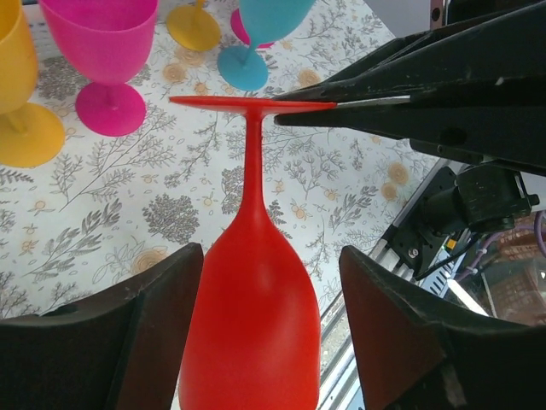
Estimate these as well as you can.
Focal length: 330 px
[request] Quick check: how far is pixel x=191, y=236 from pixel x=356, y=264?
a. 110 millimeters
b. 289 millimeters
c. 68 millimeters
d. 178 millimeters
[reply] b
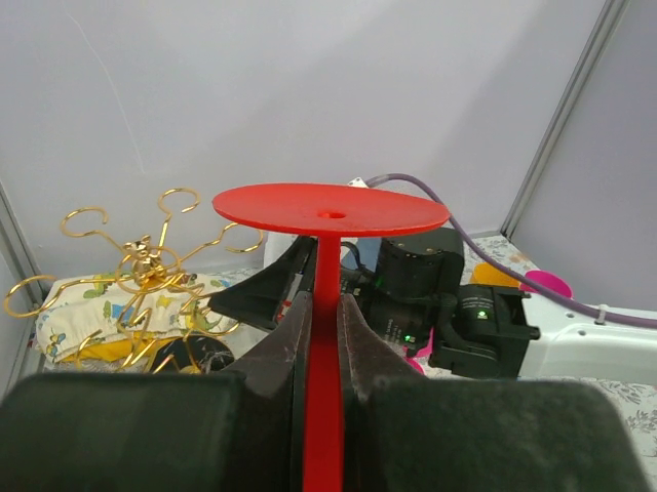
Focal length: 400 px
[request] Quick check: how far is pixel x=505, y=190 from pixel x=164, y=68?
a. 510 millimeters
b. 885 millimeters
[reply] b
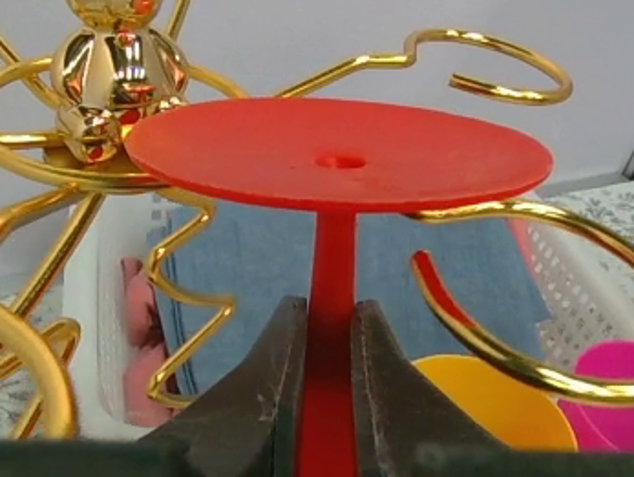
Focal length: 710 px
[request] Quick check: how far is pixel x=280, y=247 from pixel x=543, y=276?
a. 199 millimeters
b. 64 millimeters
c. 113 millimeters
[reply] a
